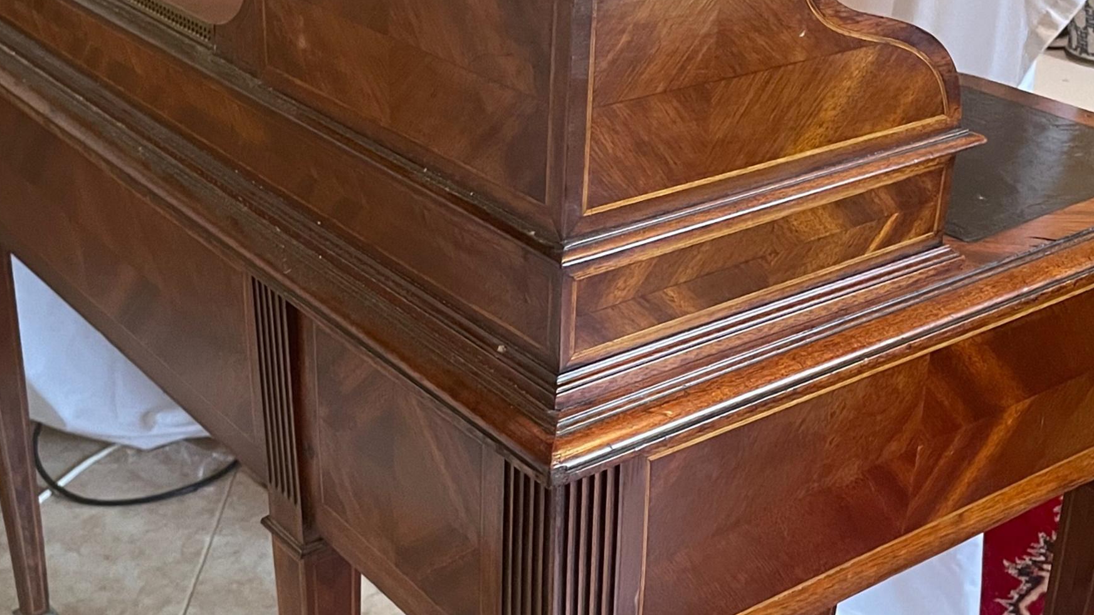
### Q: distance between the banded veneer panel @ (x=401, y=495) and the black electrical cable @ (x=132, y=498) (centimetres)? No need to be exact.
119 centimetres

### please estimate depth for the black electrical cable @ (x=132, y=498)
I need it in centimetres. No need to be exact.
276 centimetres

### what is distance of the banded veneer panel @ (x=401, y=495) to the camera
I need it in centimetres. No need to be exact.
162 centimetres

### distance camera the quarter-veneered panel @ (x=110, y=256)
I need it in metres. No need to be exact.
1.90 metres

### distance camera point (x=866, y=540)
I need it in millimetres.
1655 millimetres

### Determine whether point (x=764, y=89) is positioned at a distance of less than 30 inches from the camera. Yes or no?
no

